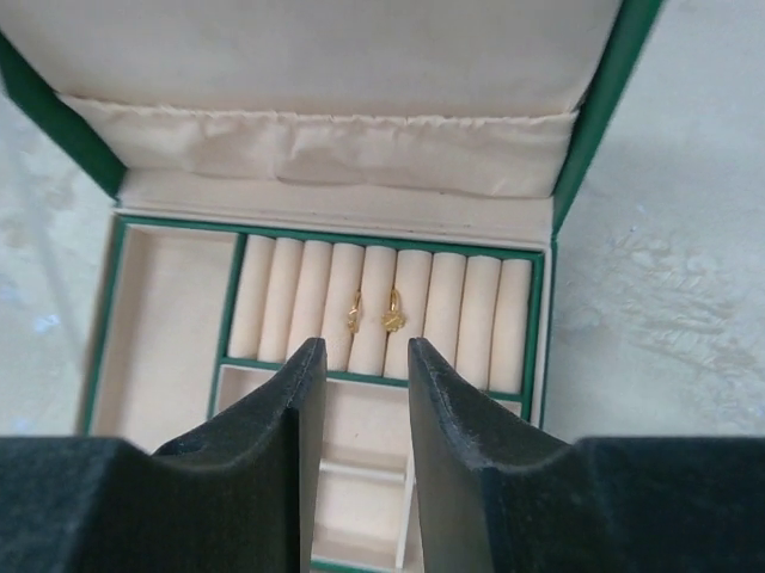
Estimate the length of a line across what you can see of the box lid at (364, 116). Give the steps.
Real size ≈ 22.9 cm
Endpoints: (31, 116), (609, 116)
Apparent size = 609 − 31 = 578 px
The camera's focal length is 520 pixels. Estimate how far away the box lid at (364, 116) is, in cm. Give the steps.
Distance = focal length × real size ÷ apparent size = 520 × 22.9 ÷ 578 = 20.6 cm
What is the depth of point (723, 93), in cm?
29.2
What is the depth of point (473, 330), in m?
0.241
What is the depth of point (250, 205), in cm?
26.1
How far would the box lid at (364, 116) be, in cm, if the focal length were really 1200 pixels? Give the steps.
Distance = focal length × real size ÷ apparent size = 1200 × 22.9 ÷ 578 = 47.5 cm
